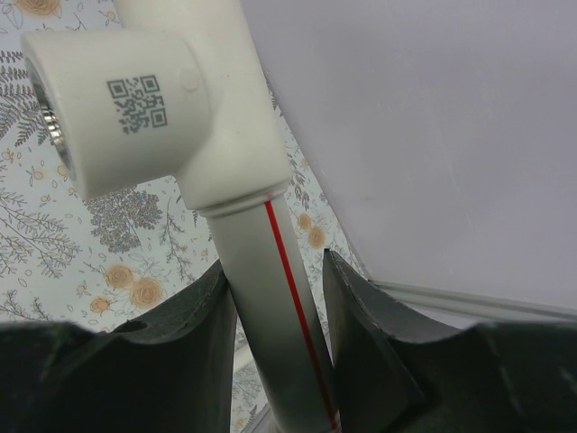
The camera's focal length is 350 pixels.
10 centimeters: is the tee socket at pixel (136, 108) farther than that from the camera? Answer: no
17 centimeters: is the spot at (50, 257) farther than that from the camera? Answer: yes
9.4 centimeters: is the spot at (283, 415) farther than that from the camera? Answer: yes
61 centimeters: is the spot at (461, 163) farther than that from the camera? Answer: no
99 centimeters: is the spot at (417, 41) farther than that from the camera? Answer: no
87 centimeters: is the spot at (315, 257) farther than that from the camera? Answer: no
